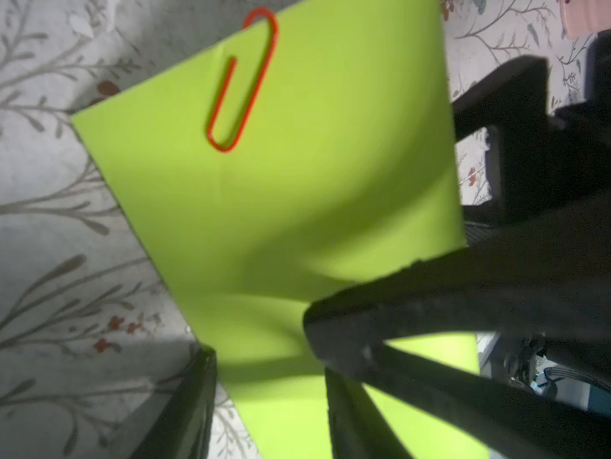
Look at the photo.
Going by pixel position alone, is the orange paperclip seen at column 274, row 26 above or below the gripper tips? The orange paperclip seen at column 274, row 26 appears above the gripper tips in the picture.
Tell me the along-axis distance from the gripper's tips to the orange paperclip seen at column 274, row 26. Close to 1.0 centimetres.
